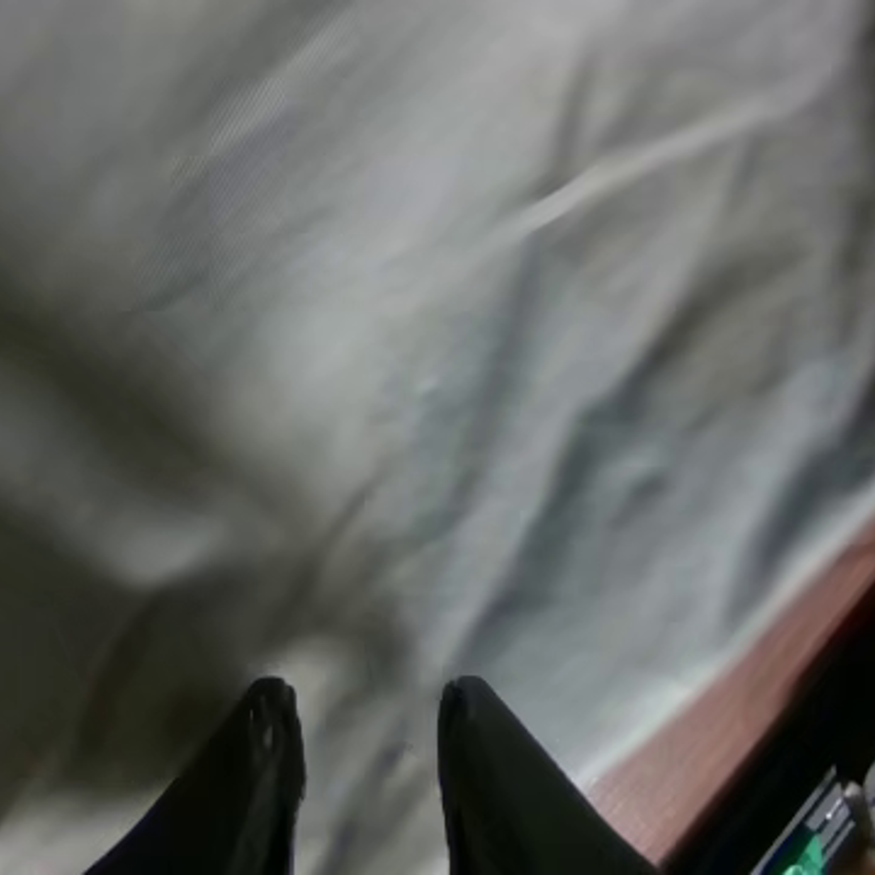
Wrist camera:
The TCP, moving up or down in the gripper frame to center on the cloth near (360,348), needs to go 1.3 in up.
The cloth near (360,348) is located 2.1 in from the end effector's fingertips.
